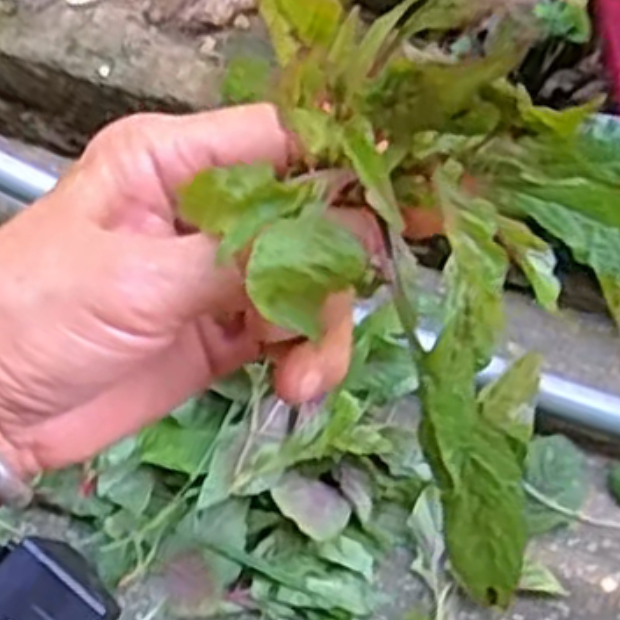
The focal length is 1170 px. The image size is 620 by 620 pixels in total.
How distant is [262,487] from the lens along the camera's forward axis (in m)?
0.664

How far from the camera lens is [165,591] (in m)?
0.679

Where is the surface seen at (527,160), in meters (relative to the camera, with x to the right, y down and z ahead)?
(0.050, -0.034, 0.280)

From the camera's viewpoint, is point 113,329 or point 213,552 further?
point 213,552

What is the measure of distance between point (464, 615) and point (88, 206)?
0.452 m

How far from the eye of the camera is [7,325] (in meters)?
0.285

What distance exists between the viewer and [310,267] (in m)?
0.267

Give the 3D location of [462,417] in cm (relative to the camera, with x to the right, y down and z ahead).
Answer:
(3.6, 2.5, 27.7)

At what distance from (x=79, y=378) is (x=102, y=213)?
4.3cm

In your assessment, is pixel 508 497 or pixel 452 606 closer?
pixel 508 497

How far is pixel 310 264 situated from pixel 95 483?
44.5 cm

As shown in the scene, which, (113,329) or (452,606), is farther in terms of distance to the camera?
(452,606)

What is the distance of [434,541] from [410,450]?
56mm

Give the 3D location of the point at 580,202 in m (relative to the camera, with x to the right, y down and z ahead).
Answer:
(0.060, -0.023, 0.270)

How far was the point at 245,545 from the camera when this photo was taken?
67.8cm

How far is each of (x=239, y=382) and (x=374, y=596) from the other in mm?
150

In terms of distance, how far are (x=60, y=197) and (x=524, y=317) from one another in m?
0.537

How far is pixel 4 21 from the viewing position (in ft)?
2.683

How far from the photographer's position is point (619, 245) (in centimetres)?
26.6

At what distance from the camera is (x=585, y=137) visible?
0.276 meters

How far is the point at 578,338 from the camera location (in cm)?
78.0
